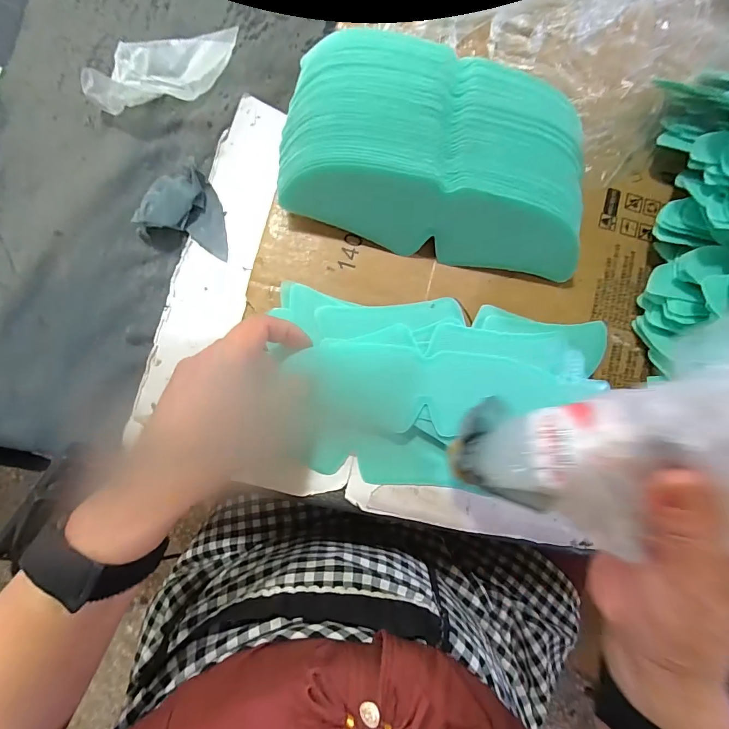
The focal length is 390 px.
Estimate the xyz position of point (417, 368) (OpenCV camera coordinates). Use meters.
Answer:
(0.041, 0.003, 0.301)

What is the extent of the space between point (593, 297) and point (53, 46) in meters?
0.486

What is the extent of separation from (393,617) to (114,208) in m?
0.388

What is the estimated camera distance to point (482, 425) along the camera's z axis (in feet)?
0.845

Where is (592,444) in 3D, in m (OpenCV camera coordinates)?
(0.108, 0.038, 0.184)

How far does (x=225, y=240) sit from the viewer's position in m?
0.316

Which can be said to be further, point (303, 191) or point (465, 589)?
point (465, 589)

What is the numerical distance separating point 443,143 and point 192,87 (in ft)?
0.712

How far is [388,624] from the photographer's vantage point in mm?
304

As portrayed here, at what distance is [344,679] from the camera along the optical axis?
22.4cm

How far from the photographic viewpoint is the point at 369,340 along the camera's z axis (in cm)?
30.4

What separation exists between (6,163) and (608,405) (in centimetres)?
43.7

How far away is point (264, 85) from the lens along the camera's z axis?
332 millimetres

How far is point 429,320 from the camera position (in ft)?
0.995

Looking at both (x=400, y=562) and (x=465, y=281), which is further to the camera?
(x=400, y=562)

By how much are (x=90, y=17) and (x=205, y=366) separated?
32.5 cm

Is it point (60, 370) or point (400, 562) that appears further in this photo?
point (400, 562)

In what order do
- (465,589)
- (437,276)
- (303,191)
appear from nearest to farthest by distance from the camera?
1. (303,191)
2. (437,276)
3. (465,589)

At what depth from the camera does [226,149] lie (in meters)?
0.321

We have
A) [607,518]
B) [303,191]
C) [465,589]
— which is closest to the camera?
[607,518]

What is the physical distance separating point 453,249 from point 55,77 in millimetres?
344

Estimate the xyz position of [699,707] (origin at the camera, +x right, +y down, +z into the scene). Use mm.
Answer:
(160, 164, 186)

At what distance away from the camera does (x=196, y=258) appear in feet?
1.019
